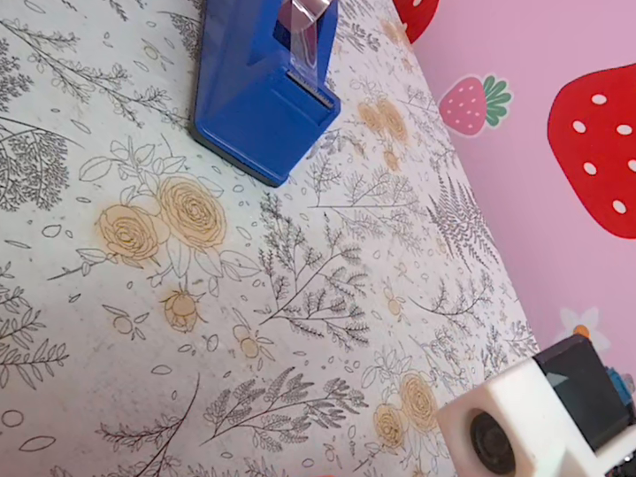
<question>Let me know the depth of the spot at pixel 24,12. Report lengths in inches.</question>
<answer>~12.0 in.</answer>
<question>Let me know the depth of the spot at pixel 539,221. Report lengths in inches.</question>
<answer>~24.1 in.</answer>
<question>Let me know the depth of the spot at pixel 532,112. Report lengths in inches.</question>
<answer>~24.5 in.</answer>
